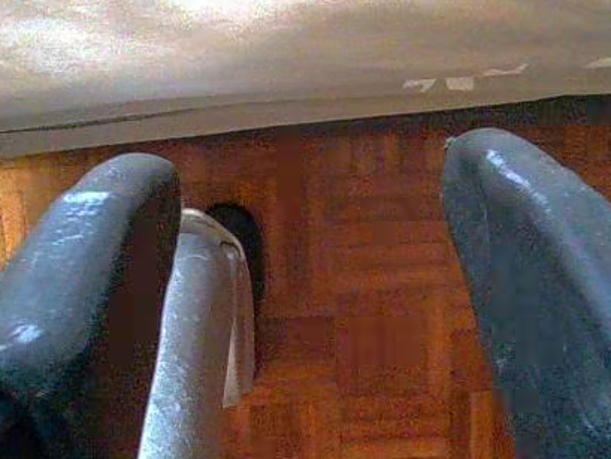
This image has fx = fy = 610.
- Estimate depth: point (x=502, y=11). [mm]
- ~241 millimeters
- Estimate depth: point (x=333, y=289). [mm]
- ~699 millimeters
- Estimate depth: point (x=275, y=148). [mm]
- ~677 millimeters
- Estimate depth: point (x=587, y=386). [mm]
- ~59 millimeters
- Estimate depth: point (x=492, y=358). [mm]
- ~81 millimeters
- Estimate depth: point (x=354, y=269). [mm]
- ~695 millimeters
